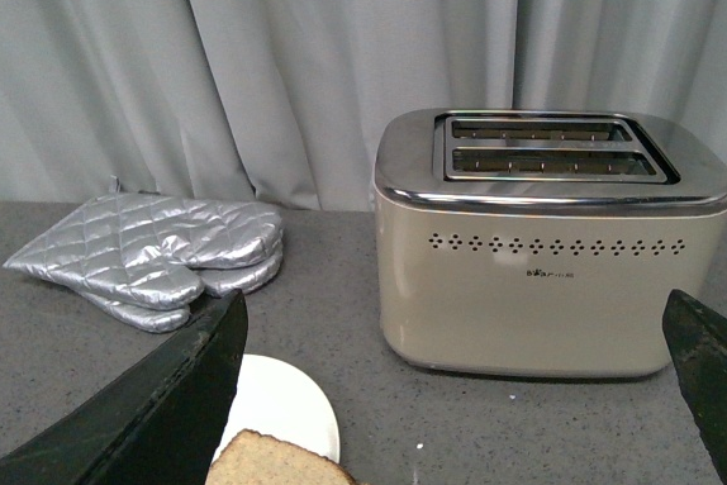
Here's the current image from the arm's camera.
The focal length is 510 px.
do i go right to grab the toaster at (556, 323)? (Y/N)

Y.

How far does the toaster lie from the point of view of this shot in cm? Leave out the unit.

36.3

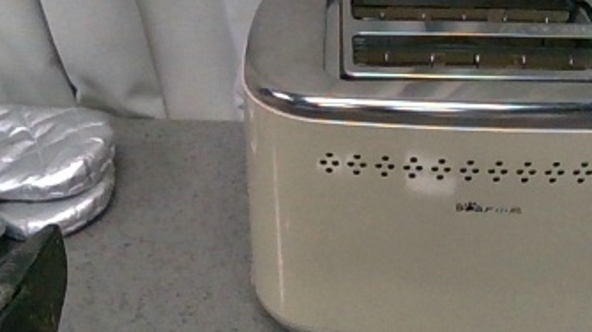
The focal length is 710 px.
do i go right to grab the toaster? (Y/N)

Y.

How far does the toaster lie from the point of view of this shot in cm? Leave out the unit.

34.3

